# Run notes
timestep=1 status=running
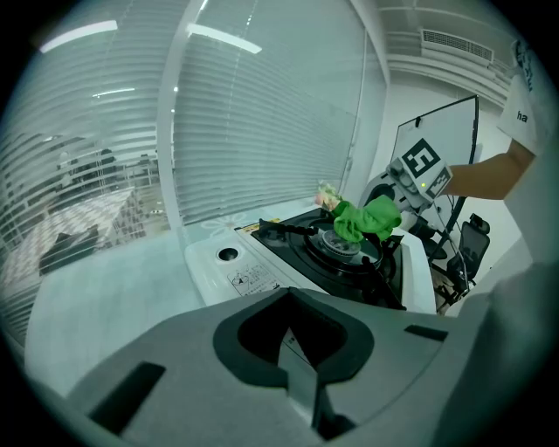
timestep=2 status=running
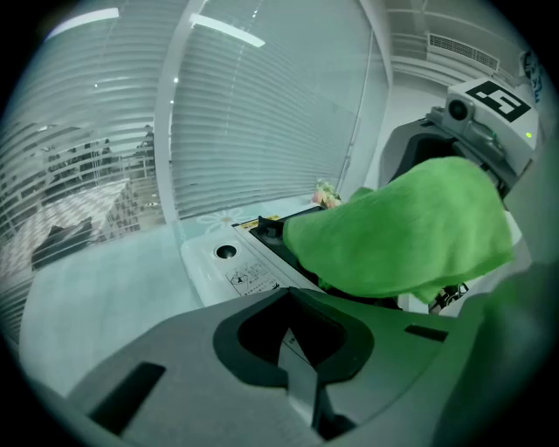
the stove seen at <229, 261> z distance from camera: 5.2 inches.
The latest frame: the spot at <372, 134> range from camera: 45.0 inches.
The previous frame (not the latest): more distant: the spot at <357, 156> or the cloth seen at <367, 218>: The spot at <357, 156>.
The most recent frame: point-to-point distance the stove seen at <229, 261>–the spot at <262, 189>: 16.2 inches.
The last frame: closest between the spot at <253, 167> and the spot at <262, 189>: The spot at <253, 167>.
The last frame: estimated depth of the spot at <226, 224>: 13.3 inches.
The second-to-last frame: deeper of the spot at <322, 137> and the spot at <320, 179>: The spot at <320, 179>.
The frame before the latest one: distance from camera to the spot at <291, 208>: 21.0 inches.
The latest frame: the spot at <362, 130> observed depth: 35.9 inches.
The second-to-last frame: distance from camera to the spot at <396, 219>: 7.2 inches.
